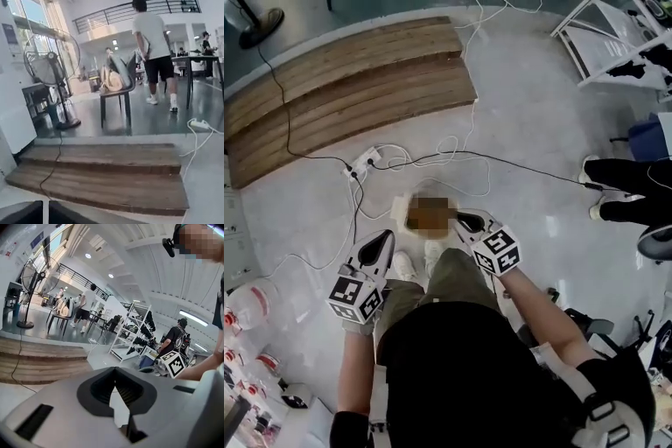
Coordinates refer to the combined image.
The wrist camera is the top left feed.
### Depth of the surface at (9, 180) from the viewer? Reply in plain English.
The camera is separated from the surface at (9, 180) by 100.1 centimetres.

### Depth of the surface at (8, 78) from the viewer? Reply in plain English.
The camera is separated from the surface at (8, 78) by 128.8 centimetres.

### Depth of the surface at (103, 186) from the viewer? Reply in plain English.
The camera is separated from the surface at (103, 186) by 101.0 centimetres.

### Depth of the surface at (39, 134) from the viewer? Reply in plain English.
The camera is separated from the surface at (39, 134) by 173.9 centimetres.

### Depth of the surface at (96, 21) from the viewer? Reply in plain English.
The camera is separated from the surface at (96, 21) by 564.8 centimetres.

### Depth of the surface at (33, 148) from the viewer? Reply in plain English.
The camera is separated from the surface at (33, 148) by 152.1 centimetres.

